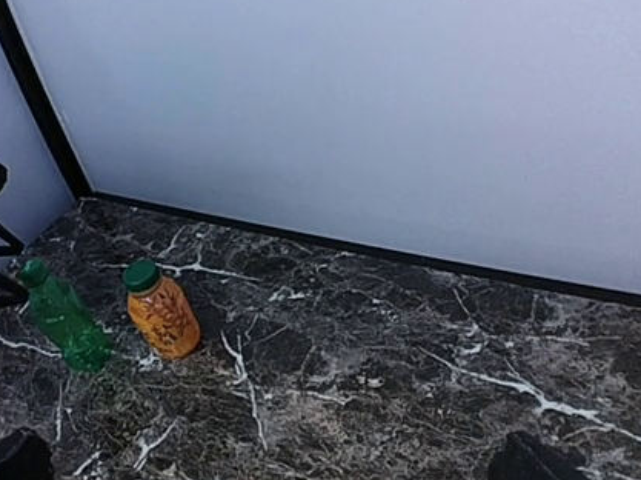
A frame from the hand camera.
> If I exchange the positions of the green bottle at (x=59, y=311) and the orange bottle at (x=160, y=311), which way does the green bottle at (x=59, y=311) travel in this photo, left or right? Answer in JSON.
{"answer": "right"}
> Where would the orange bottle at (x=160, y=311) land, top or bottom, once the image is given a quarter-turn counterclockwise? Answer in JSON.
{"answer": "bottom"}
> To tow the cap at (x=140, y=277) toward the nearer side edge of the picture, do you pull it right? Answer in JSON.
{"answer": "no"}
